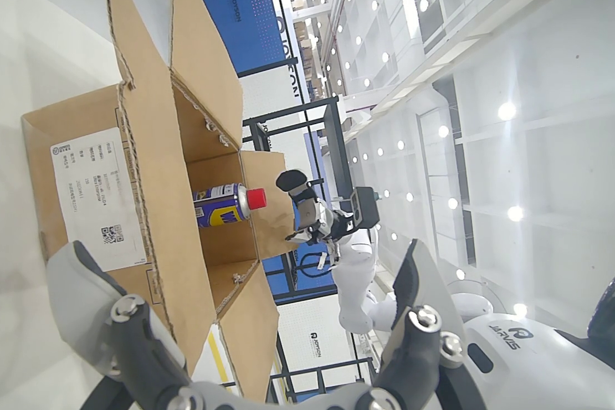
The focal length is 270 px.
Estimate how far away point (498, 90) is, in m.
3.868
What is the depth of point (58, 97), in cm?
29.4
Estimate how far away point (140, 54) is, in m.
0.140
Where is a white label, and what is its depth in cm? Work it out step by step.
Location: (96, 189)
Edges: (83, 137), (112, 270)
Size in the image = √((112 - 83)² + (270 - 137)²) = 136 px
True size ≈ 12.7 cm
Distance = focal length · true size / size in the image = 270 · 12.7 / 136 = 25.2 cm
